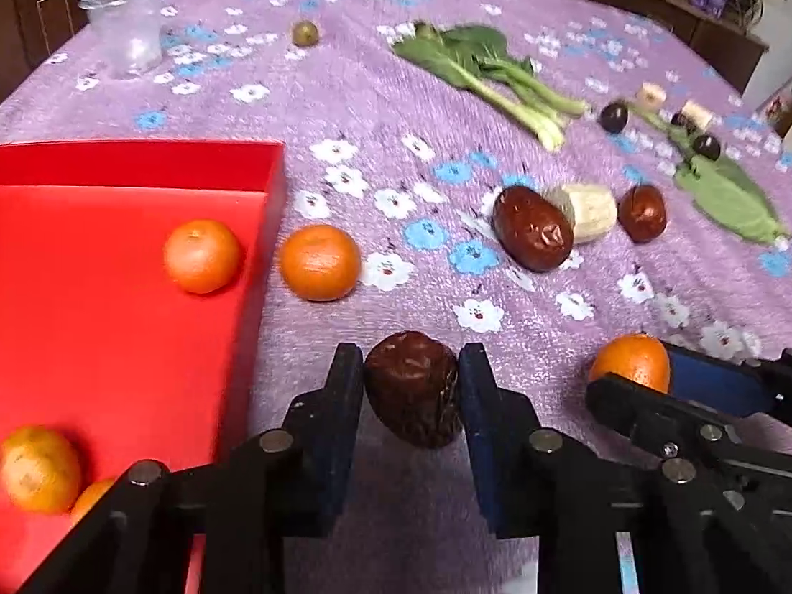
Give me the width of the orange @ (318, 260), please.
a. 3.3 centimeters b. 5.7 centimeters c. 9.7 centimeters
a.
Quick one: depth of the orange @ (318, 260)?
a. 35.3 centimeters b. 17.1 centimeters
b.
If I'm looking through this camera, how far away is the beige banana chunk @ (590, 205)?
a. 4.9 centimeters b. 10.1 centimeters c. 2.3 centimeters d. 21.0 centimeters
d.
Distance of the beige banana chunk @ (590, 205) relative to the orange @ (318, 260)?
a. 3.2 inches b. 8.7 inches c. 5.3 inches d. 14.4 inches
c.
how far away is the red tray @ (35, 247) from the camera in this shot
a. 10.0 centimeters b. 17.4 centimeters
b.
